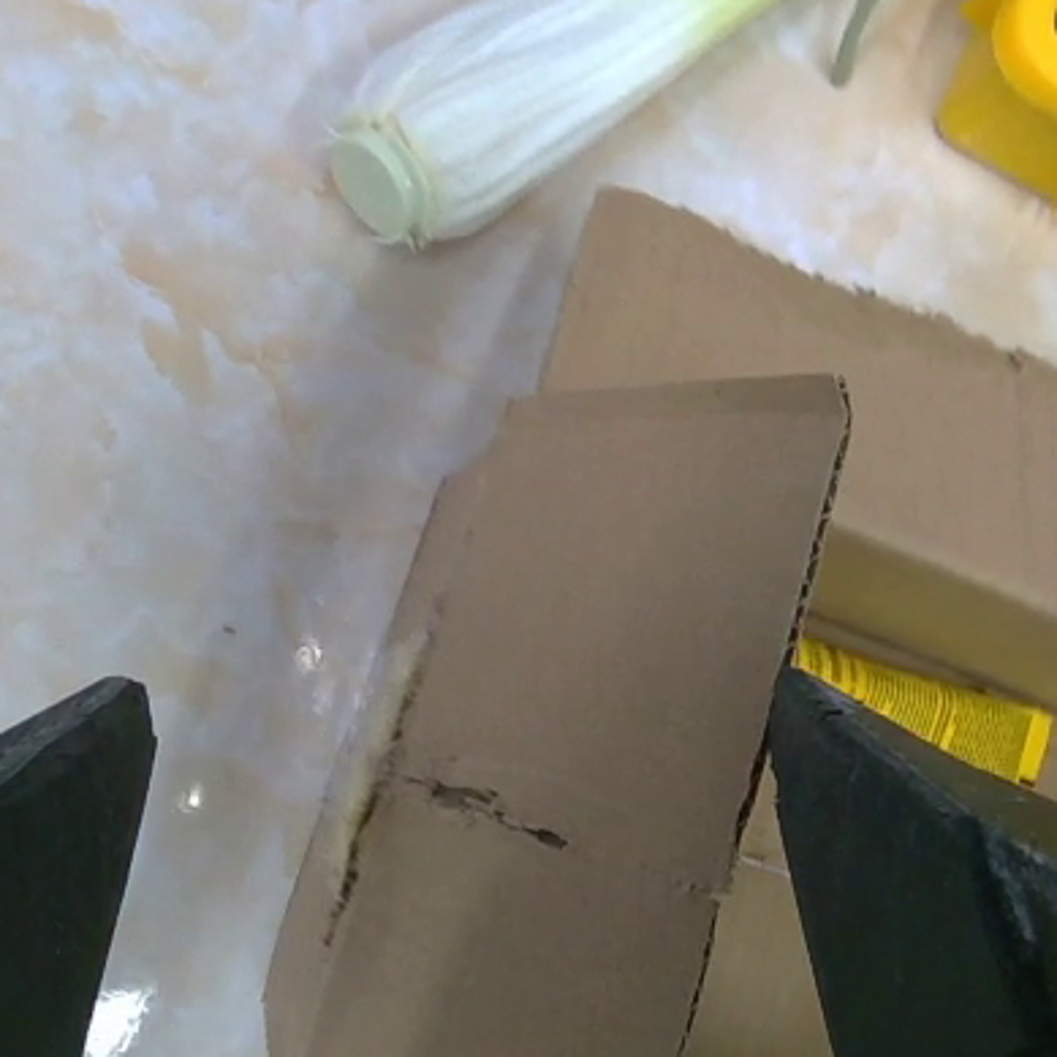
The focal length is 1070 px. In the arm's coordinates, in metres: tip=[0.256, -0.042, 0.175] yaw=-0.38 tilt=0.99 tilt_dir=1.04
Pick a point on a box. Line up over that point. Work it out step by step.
Box: at (525, 876)
Going straight down, the gripper lands at: (334, 685)
Offset right in the image ≈ 0.014 m
Offset up in the image ≈ -0.028 m
Image right, in the arm's axes = (cos(yaw), sin(yaw)) = (cos(-0.38), sin(-0.38)) = (0.929, -0.371)
Image up, in the arm's axes = (-sin(yaw), cos(yaw)) = (0.371, 0.929)
Move = offset right * image right + offset up * image up = 0.014 * (0.929, -0.371) + (-0.028) * (0.371, 0.929) = (0.003, -0.031) m
Target = tip + move = (0.256, -0.042) + (0.003, -0.031) = (0.259, -0.073) m
Distance to move = sqrt(0.003^2 + (-0.031)^2) = 0.031 m
Lined up to begin with (within 0.02 m)? 0.031 >= 0.02, so no
